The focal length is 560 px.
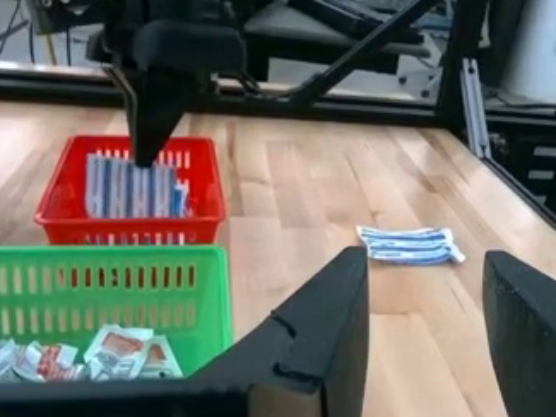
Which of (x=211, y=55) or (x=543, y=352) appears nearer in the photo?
(x=543, y=352)

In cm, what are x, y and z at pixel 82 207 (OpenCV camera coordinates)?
(-14.2, -0.2, 44.5)

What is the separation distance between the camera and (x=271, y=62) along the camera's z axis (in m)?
0.978

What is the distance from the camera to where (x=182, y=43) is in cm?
33.6

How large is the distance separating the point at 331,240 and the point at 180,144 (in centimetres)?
15.0

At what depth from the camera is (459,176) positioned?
61.0 centimetres

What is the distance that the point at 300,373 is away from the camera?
62 millimetres

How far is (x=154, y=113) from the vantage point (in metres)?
0.379

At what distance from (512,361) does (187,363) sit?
0.276 m

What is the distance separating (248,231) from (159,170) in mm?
88

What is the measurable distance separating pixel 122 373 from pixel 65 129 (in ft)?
1.305

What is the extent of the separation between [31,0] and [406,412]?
324mm

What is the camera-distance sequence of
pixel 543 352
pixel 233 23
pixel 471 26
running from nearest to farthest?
pixel 543 352
pixel 233 23
pixel 471 26

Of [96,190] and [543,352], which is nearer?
[543,352]

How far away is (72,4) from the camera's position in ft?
1.155

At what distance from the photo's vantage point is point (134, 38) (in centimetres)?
34.8

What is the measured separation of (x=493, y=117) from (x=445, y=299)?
1.377 ft

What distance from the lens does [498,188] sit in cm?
58.6

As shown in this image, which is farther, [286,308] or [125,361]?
[125,361]

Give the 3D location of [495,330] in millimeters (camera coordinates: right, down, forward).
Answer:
(38, 21, 92)

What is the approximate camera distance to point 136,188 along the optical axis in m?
0.454

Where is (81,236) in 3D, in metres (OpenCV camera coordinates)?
(-0.120, 0.017, 0.377)

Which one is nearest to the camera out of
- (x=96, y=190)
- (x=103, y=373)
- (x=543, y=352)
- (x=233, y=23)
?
(x=543, y=352)
